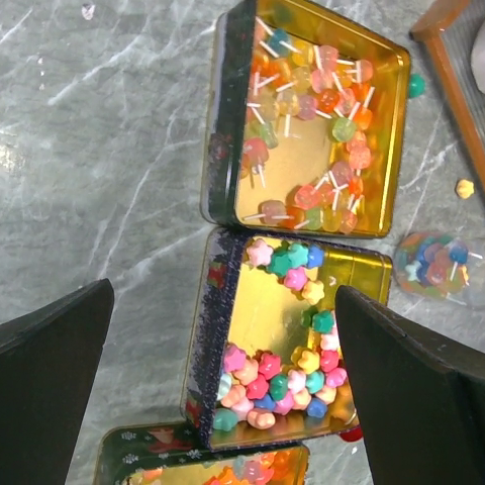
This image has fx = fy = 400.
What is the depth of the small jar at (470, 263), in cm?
40.0
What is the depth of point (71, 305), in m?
0.116
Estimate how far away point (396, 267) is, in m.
0.447
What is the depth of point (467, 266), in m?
0.387
